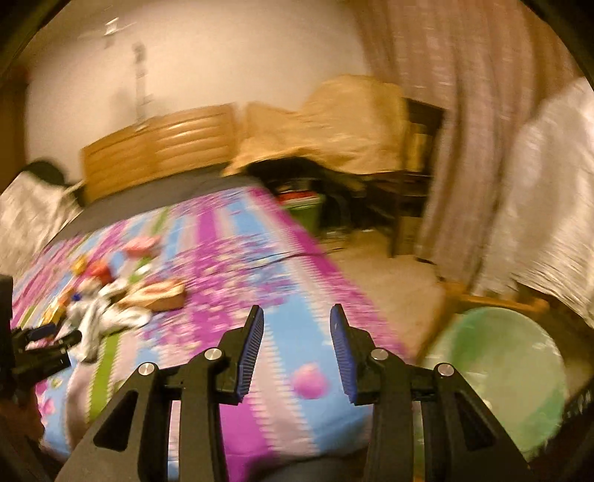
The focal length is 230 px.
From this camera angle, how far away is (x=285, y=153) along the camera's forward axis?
4.009 ft

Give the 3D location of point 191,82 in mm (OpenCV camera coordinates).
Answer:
(-894, -1448, 1369)

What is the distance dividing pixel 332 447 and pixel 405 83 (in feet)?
6.423

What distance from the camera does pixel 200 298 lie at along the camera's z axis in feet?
1.226

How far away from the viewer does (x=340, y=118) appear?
54.91 inches

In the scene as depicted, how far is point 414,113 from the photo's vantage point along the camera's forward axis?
891 mm

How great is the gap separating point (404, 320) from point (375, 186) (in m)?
0.874

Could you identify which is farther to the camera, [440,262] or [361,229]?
[361,229]

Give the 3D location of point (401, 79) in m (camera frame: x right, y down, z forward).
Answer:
(0.794, -1.322, 1.223)

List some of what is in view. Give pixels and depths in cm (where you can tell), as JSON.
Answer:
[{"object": "green-lined bin", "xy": [509, 375]}, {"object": "tan-covered table", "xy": [334, 122], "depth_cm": 141.3}, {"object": "small green bin", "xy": [304, 208], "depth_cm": 136.7}, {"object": "dark chair", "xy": [394, 213], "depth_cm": 129.2}, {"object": "white plastic sheet", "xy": [550, 185]}]

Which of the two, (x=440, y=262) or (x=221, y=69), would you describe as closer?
(x=440, y=262)

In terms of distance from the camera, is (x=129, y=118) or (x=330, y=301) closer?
(x=330, y=301)

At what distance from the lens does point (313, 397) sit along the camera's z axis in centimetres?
21.7

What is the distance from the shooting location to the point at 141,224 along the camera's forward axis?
0.779m

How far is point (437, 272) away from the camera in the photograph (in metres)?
1.187

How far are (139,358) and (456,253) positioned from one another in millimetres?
1330

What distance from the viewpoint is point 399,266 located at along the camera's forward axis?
1304 millimetres

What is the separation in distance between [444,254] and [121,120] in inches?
103.61
